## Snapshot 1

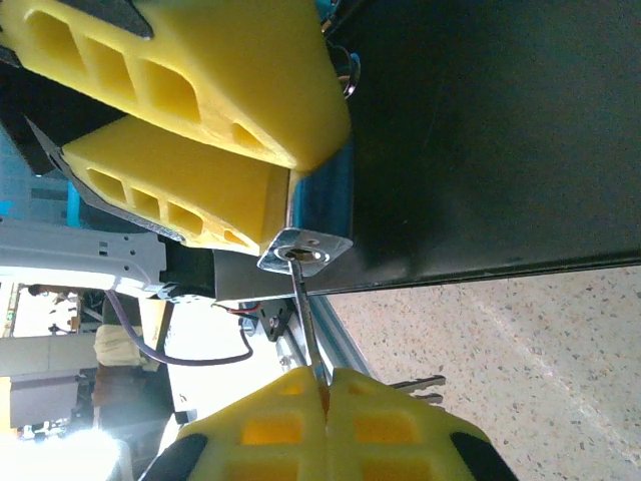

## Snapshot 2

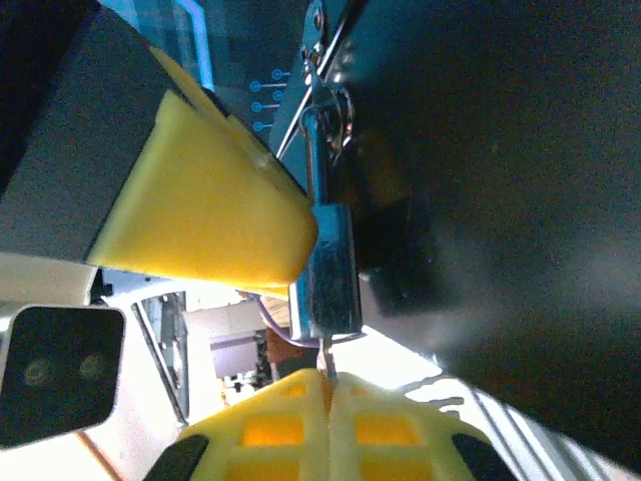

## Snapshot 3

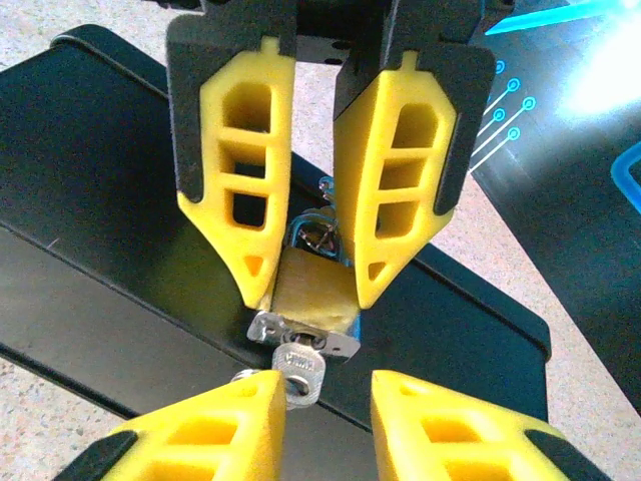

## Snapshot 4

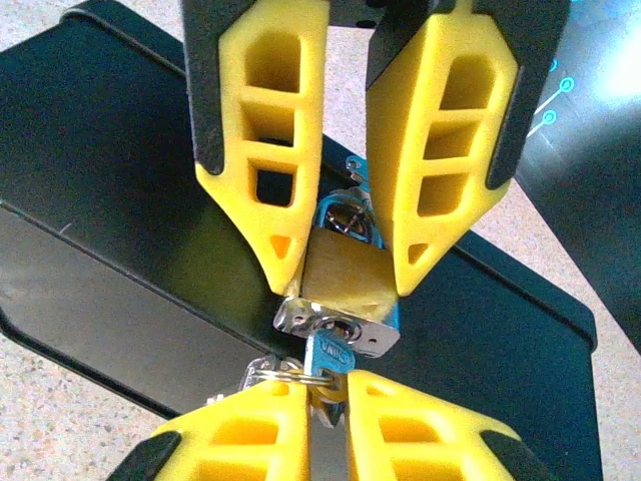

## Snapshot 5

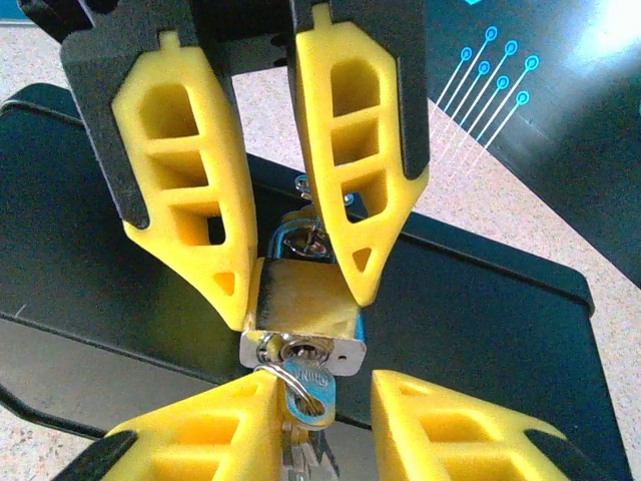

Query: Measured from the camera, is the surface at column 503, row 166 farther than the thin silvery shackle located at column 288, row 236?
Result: yes
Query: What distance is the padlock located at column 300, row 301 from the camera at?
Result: I'd say 9.9 centimeters.
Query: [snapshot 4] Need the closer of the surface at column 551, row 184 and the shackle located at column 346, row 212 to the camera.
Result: That's the shackle located at column 346, row 212.
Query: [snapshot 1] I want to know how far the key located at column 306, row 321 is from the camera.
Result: Approximately 8.8 centimeters.
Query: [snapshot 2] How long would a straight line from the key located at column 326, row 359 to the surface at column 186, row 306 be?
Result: The distance is about 543.1 centimeters.
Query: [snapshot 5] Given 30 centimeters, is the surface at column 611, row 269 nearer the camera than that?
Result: no
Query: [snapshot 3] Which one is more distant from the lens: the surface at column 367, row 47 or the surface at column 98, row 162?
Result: The more distant is the surface at column 98, row 162.
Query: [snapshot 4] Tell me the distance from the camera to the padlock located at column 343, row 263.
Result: The camera is 10.1 centimeters from the padlock located at column 343, row 263.
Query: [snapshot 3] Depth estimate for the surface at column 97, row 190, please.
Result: About 11.6 centimeters.
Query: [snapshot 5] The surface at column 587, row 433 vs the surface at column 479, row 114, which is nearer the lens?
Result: The surface at column 587, row 433, it seems.
